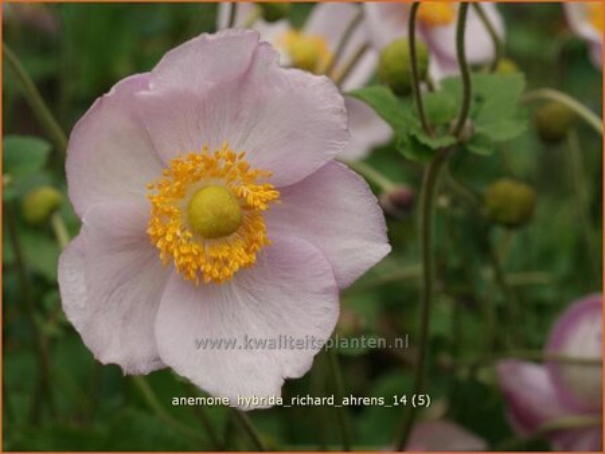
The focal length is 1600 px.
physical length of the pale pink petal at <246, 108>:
4cm
